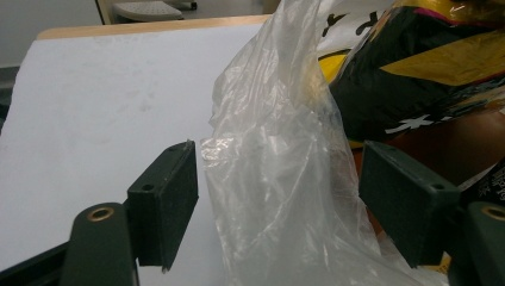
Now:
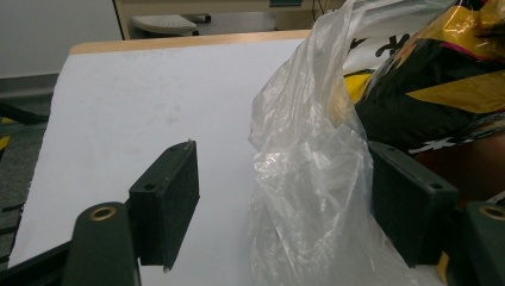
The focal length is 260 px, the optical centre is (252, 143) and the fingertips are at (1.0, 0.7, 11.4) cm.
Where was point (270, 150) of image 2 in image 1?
[223, 135]
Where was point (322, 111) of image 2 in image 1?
[285, 91]
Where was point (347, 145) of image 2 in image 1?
[304, 128]
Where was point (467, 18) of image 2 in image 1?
out of view
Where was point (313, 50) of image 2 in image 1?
[282, 24]
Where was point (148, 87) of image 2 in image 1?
[120, 74]
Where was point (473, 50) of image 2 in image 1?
[448, 15]
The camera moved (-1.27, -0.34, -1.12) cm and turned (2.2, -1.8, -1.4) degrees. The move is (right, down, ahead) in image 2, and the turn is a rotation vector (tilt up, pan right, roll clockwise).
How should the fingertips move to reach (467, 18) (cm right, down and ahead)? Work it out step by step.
Match in image 1: out of view, so can't triangulate
Depth: about 11.7 cm
Right of the camera = (x - centre x) * depth / focal length = (467 - 252) * 11.7 / 260 = 9.7 cm
Down from the camera = (y - centre y) * depth / focal length = (18 - 143) * 11.7 / 260 = -5.6 cm
From the fingertips = (right, down, depth) - fingertips = (9.7, -5.6, 11.7) - (1.0, 0.7, 11.4) = (8.7, -6.3, 0.3) cm
Would the fingertips close on that exact spot? no
